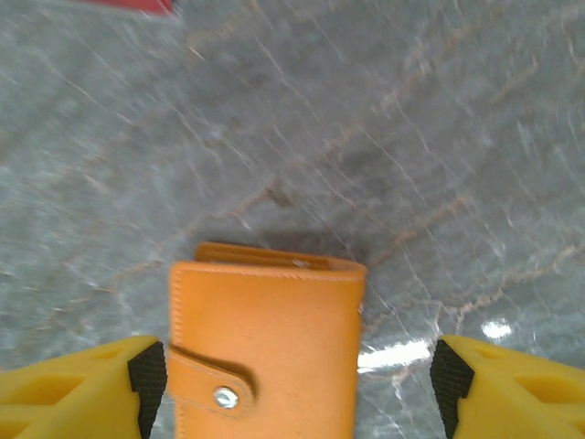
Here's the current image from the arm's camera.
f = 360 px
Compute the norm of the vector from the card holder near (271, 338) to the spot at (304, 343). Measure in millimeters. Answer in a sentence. Measured in 3D, the distance from the card holder near (271, 338) to the spot at (304, 343) is 13 millimeters.
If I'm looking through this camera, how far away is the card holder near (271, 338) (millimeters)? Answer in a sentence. The card holder near (271, 338) is at a depth of 140 millimeters.
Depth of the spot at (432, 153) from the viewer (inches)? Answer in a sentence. Relative to the camera, the spot at (432, 153) sits at a depth of 5.5 inches.
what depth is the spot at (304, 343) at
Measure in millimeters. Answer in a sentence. From where the picture was taken, the spot at (304, 343) is about 139 millimeters away.
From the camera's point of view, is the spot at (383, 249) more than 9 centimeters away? yes
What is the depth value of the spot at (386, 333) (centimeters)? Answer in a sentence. The z-distance from the camera to the spot at (386, 333) is 15.0 centimeters.
